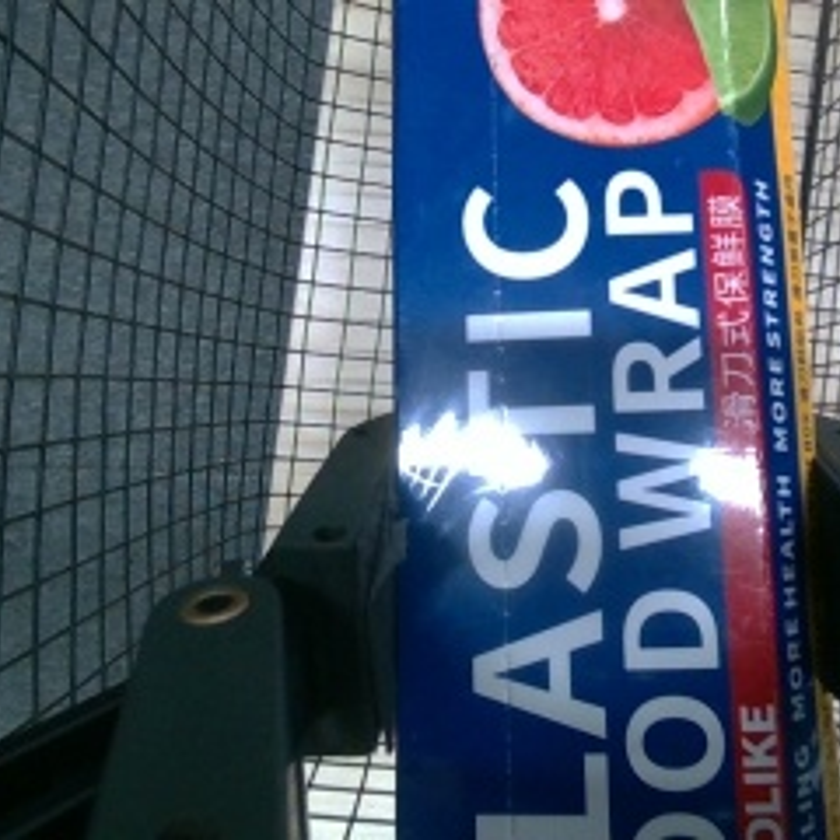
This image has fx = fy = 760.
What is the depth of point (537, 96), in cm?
9.0
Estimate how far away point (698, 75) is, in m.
0.09
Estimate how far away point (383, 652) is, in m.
0.08
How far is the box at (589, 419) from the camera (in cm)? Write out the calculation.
Actual size ≈ 4.7 cm
Opposite edges: (386, 422), (806, 417)
Size in pixels = √((806 - 386)² + (422 - 417)²) = 420 px
Distance = focal length × actual size / size in pixels = 760 × 4.7 / 420 = 8.5 cm
